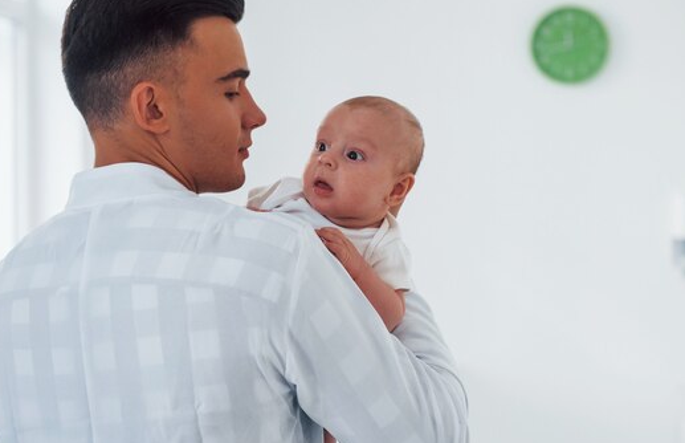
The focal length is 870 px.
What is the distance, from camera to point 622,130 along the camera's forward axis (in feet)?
10.3

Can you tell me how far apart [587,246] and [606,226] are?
0.32ft

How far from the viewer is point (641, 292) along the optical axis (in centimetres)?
314

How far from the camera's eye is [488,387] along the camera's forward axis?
3.24m

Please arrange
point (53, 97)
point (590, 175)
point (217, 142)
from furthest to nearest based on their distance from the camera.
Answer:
point (590, 175) → point (53, 97) → point (217, 142)

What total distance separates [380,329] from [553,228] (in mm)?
2462

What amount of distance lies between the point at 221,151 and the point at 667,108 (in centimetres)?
255

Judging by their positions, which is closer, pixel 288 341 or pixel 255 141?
pixel 288 341

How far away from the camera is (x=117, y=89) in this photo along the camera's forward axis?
907mm

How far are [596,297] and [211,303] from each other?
8.53 feet

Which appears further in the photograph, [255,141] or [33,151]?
[255,141]

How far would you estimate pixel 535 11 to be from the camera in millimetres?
3177

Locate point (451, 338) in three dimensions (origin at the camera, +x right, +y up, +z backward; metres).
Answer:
(0.40, -0.44, -3.25)

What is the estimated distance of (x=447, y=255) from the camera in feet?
10.6

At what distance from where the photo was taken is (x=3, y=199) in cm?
255

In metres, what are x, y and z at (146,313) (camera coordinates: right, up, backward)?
(-0.18, -0.09, -0.80)

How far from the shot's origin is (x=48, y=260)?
33.7 inches

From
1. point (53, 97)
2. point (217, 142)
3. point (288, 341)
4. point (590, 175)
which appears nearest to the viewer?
point (288, 341)

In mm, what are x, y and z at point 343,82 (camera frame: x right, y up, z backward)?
(5, 523, -3285)

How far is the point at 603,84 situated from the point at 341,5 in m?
1.01

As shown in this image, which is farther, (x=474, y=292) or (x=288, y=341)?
(x=474, y=292)

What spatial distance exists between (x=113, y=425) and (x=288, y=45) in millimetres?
2637

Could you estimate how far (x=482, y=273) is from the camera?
10.6ft
